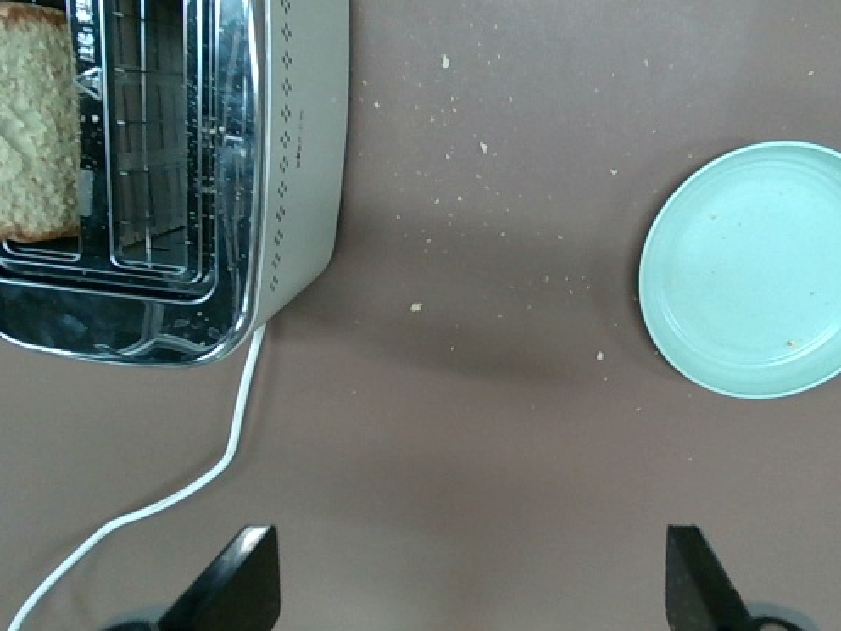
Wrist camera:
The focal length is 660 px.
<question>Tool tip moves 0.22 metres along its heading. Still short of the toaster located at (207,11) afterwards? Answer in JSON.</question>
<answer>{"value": false}</answer>
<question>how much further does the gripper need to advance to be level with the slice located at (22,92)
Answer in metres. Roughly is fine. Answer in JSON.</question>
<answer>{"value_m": 0.14}</answer>
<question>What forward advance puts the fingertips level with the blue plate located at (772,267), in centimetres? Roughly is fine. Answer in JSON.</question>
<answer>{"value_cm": 35}</answer>
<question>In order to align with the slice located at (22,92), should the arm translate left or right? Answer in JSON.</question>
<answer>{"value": "left"}</answer>
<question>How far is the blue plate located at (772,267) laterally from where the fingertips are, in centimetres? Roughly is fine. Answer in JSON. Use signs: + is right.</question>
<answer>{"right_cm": 21}</answer>
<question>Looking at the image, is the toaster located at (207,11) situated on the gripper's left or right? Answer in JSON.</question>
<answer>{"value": "left"}</answer>
